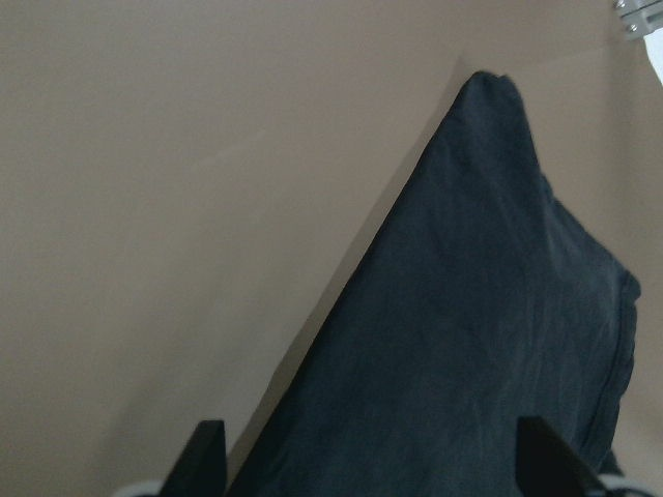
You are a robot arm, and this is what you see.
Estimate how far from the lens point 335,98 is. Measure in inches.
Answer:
Approximately 11.3in.
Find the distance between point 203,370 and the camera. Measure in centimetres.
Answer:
Close to 22.4cm.
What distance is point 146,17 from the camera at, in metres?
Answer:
The camera is 0.231m from point 146,17.
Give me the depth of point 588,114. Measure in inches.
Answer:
Depth: 18.2in.
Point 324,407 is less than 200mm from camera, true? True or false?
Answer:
False.
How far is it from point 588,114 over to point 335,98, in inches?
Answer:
It's about 11.9in.
